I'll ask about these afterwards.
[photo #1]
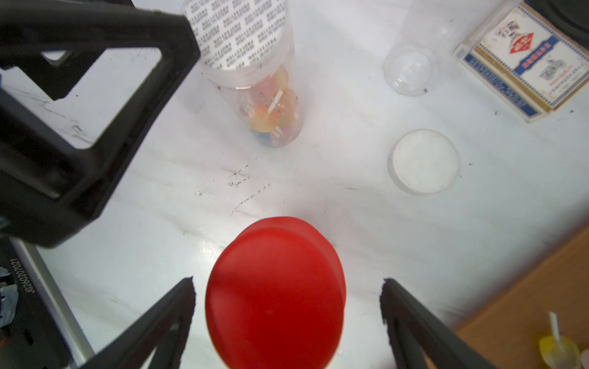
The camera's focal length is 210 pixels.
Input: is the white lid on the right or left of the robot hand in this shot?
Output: Right.
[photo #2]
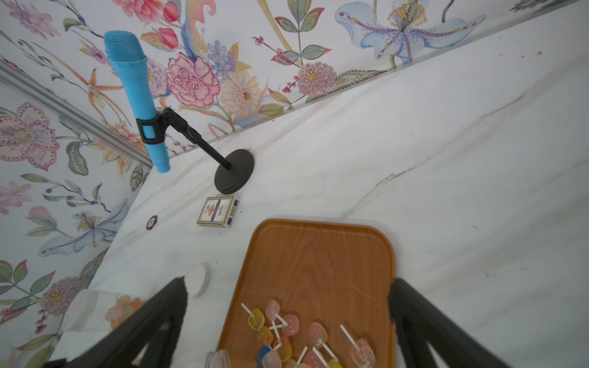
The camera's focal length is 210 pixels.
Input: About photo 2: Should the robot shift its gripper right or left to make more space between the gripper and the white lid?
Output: Right.
